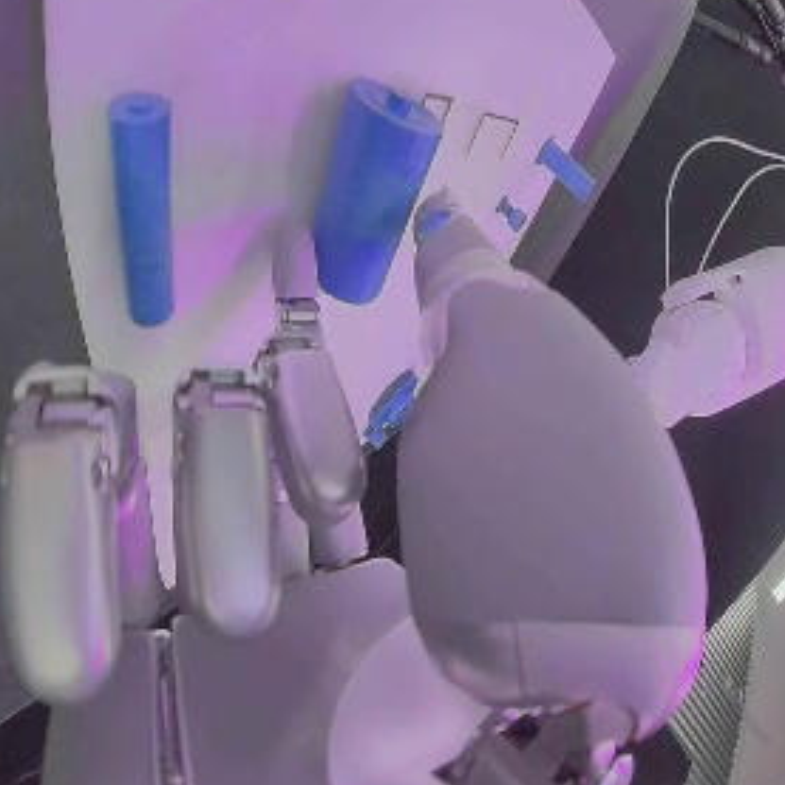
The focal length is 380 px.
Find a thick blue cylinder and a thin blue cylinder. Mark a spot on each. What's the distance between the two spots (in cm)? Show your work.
Thick blue cylinder: pixel (372, 185), depth ≈ 11.4 cm
Thin blue cylinder: pixel (140, 205), depth ≈ 7.5 cm
Gap in the image plane ≈ 5.4 cm
Depth gap = 11.4 - 7.5 = 3.9 cm
Straight-line distance = √(gap in the image plane² + depth gap²) = √(5.4² + 3.9²) = 6.7 cm
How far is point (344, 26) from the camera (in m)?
0.10
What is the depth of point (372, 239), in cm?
12.6
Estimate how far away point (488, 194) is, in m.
0.23
